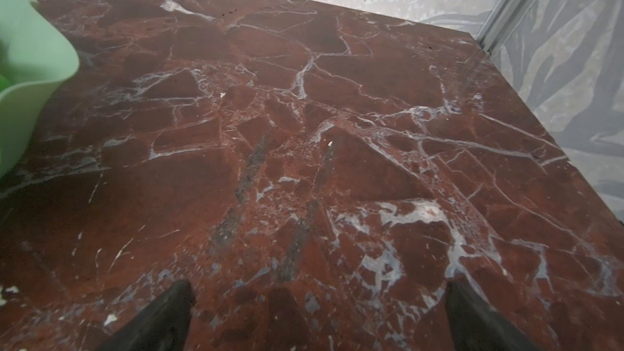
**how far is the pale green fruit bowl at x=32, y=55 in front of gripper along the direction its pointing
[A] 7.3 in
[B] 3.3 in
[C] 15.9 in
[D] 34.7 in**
B

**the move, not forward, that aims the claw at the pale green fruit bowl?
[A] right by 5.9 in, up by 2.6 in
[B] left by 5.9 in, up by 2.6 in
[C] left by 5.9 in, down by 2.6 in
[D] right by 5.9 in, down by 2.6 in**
B

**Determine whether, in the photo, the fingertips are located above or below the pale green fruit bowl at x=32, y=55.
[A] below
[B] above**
A

